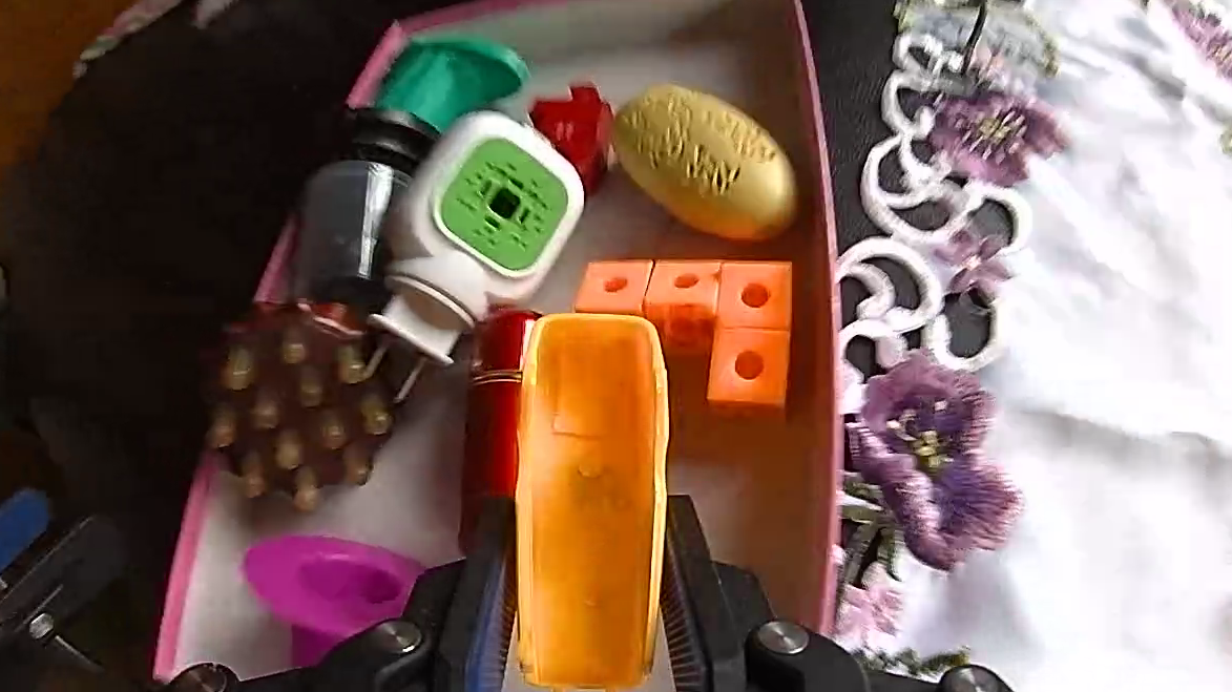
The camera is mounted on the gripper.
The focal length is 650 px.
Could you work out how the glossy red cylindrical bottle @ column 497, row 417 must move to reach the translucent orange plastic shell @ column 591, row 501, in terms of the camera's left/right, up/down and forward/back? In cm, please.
right by 2.5, down by 0.6, back by 6.6
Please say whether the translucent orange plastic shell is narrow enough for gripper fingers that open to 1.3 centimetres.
No.
